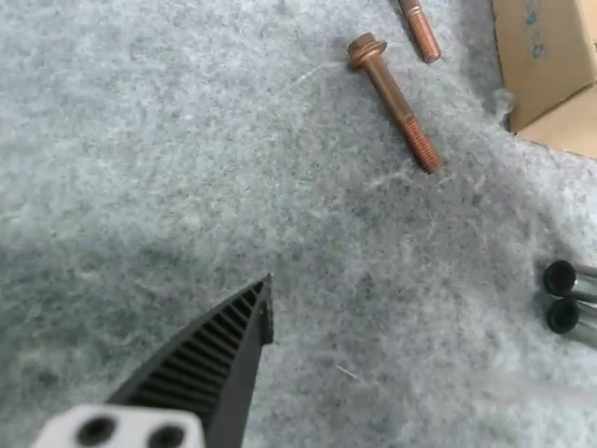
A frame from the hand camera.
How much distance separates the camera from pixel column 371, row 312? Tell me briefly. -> The estimated depth of pixel column 371, row 312 from the camera is 0.171 m.
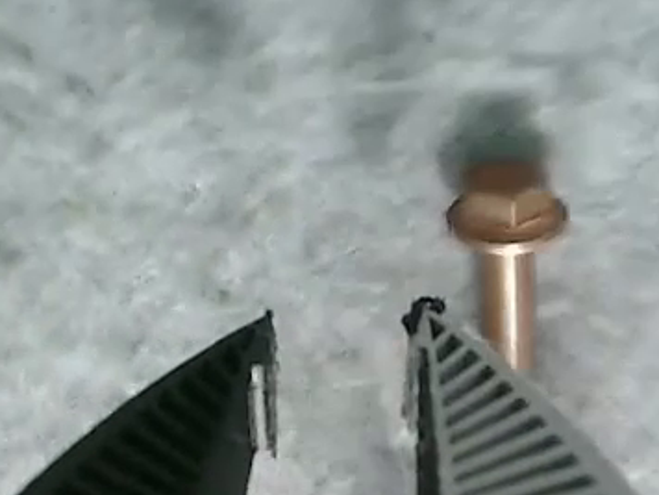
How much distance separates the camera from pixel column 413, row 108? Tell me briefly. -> The estimated depth of pixel column 413, row 108 from the camera is 0.149 m.
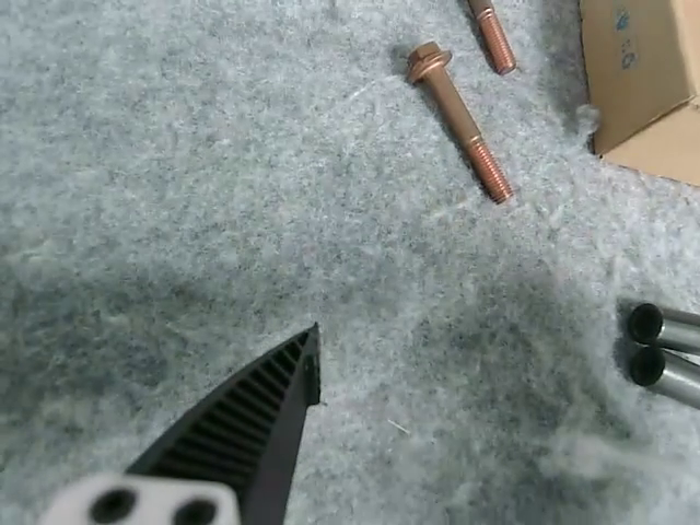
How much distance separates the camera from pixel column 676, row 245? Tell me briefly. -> The estimated depth of pixel column 676, row 245 from the camera is 0.238 m.
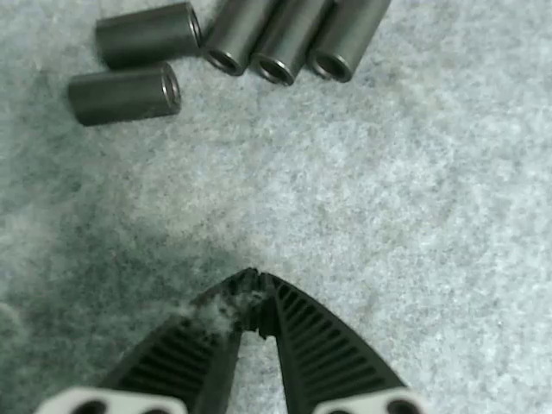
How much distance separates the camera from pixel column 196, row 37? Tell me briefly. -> The estimated depth of pixel column 196, row 37 from the camera is 0.137 m.
